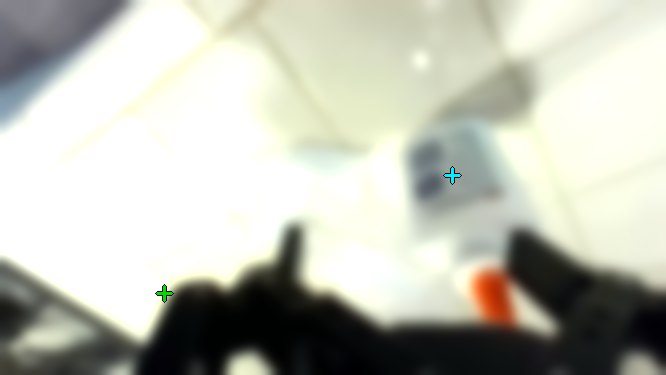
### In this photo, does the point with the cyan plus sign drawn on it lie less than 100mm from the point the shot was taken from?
No.

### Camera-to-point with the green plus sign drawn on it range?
387mm.

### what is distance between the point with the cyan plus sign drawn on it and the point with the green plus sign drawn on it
317mm.

